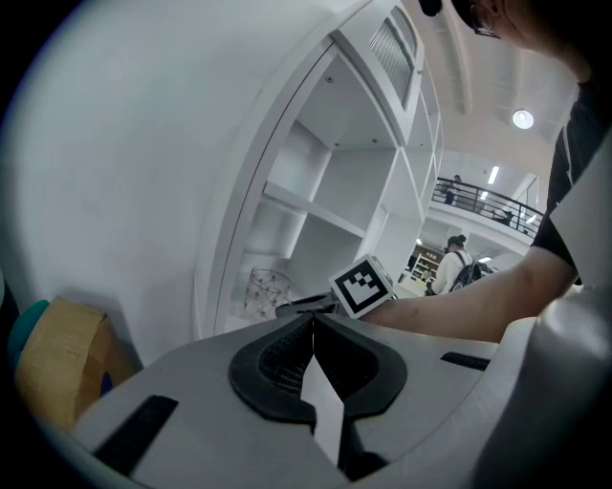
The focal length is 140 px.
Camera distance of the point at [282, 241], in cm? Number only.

48.2

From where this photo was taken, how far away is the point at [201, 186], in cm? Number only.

27.3

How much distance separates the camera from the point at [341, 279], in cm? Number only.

18.3

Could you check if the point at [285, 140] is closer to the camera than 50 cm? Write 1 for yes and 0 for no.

1

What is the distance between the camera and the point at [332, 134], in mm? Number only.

345

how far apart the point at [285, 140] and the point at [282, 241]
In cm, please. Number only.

30.9

